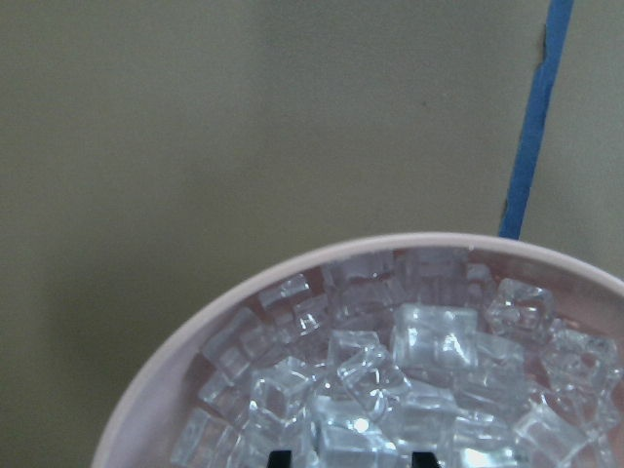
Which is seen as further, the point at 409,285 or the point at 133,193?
the point at 133,193

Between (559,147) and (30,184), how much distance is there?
24.6 cm

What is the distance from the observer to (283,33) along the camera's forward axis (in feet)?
0.65

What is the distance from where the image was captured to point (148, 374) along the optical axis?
0.399 feet

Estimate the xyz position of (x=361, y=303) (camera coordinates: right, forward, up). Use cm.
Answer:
(1.8, 16.5, -2.6)

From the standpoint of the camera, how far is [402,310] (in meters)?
0.16

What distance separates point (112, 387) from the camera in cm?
23.1

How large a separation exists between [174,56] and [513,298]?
17.4 cm

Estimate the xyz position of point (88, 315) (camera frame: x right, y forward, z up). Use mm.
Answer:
(-111, 223, -41)

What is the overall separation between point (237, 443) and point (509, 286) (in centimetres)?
12.3

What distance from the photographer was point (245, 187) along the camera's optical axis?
21.1 cm

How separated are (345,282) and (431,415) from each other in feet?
0.18

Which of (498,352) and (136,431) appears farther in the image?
(498,352)

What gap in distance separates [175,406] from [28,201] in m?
0.12

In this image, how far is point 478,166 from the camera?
20.8cm

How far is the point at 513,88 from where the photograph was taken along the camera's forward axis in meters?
0.20

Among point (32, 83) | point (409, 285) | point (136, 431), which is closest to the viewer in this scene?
point (136, 431)

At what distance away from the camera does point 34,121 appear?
0.675 ft

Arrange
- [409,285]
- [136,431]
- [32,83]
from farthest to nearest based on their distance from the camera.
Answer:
[32,83], [409,285], [136,431]

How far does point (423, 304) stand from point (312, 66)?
11.4 cm

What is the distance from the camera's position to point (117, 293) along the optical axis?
0.726 feet

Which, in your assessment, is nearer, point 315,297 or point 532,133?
point 315,297

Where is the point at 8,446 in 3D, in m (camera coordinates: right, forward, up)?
(-0.162, 0.237, -0.113)
